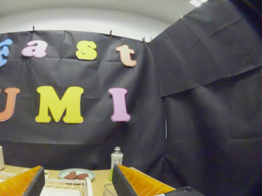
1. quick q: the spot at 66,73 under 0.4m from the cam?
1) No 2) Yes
1) No
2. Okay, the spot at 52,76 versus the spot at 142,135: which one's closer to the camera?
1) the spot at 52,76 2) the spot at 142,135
1) the spot at 52,76
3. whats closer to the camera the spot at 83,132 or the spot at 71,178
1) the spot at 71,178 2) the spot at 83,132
1) the spot at 71,178
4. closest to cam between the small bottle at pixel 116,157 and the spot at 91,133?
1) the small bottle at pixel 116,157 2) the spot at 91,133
1) the small bottle at pixel 116,157
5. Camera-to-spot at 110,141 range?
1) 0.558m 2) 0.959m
2) 0.959m
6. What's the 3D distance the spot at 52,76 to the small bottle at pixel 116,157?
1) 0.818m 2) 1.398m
1) 0.818m
